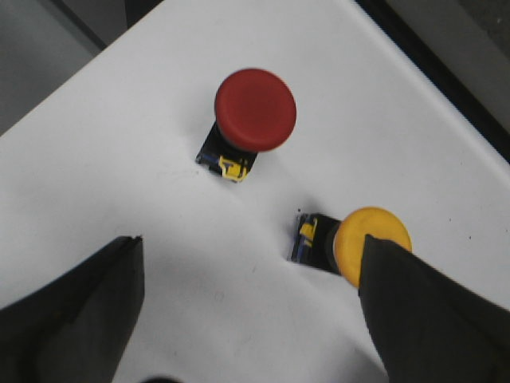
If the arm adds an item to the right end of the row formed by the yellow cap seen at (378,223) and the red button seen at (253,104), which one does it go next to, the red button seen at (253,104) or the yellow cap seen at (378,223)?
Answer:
the yellow cap
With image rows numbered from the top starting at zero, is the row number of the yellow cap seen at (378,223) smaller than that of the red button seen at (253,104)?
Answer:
no
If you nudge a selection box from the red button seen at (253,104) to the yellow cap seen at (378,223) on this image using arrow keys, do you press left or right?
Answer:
right
